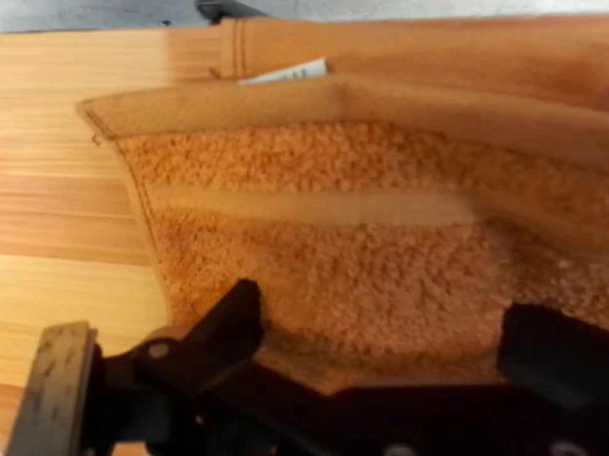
Q1. distance camera the small white tag @ (298,69)
(Unit: centimetres) Use a full sentence.
A1. In this image, the depth of the small white tag @ (298,69) is roughly 13.2 cm.

Q2. Which is farther away in this picture, the surface at (294,367) or the surface at (76,420)? Use a full sentence.
A2. In this photo, of the surface at (294,367) and the surface at (76,420), the more distant one is the surface at (294,367).

Q3. I need the actual distance from the orange-brown towel @ (347,279) to the wooden counter @ (50,284), not the on-screen one. (Unit: centimetres) Use a full sentence.
A3. The actual distance between the orange-brown towel @ (347,279) and the wooden counter @ (50,284) is close to 11.4 cm.

Q4. What's the range from the camera to the orange-brown towel @ (347,279)? (Unit: centimetres) Use a full sentence.
A4. The camera sees the orange-brown towel @ (347,279) at a depth of 14.3 cm.

Q5. which is deeper the surface at (498,211) or the surface at (3,106)
Use a full sentence.
A5. For the surface at (498,211) versus the surface at (3,106), the deeper object is the surface at (3,106).

Q6. 40 cm — is the wooden counter @ (50,284) closer than that to the camera? (Y/N)
A6. Y

